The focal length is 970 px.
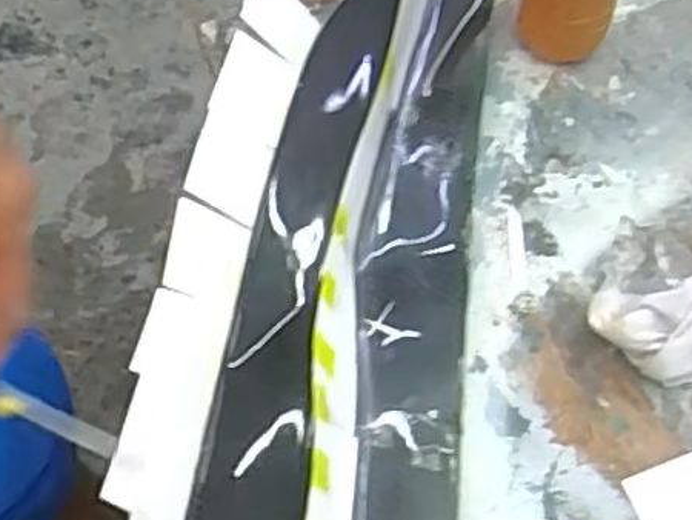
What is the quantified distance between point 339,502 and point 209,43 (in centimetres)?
35.5

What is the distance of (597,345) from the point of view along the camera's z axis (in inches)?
22.16

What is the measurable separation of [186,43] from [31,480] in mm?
1123

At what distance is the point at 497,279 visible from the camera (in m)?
0.589

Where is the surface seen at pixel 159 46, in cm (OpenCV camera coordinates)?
(-31.6, -36.0, 165.6)

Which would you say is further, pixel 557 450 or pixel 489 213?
pixel 489 213

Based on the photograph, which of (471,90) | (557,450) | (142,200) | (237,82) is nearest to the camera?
(557,450)

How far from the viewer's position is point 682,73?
65.4 centimetres

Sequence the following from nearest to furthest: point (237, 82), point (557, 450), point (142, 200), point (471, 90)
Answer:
point (557, 450) < point (237, 82) < point (471, 90) < point (142, 200)

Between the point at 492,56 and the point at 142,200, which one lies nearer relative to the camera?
the point at 492,56

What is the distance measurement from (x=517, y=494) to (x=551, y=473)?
0.023 m

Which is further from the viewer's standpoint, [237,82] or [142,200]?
[142,200]

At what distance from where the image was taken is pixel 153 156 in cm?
154.6

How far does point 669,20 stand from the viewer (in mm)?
673

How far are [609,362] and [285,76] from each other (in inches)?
10.41

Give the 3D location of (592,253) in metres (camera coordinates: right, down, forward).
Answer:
(0.151, -0.004, 0.594)

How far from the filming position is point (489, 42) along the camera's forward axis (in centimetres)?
66.5

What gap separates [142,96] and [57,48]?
0.614ft

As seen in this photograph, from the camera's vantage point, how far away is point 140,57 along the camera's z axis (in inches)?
65.26

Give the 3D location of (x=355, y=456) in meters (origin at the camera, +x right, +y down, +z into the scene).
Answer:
(0.005, 0.102, 0.500)

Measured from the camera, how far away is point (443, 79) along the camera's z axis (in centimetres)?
67.2

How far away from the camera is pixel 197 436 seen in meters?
0.525

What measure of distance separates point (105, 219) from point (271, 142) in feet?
3.168
